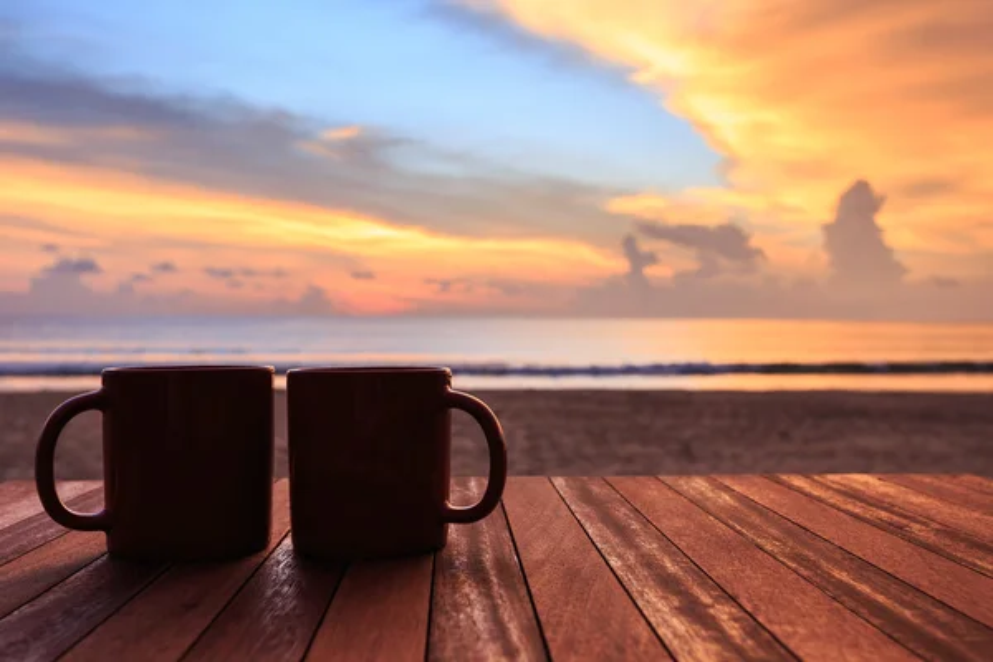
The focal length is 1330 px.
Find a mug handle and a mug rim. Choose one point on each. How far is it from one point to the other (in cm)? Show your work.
Mug handle: at (48, 464), depth ≈ 64.3 cm
Mug rim: at (187, 368), depth ≈ 65.7 cm
Gap across the image ≈ 7.9 cm
Depth gap = 65.7 - 64.3 = 1.4 cm
Total distance = √(gap across the image² + depth gap²) = √(7.9² + 1.4²) = 8.0 cm
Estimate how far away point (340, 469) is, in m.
0.65
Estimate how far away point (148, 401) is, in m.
0.65
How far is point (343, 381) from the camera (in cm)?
65.0
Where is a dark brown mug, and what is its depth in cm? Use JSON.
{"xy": [176, 460], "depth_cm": 64.7}
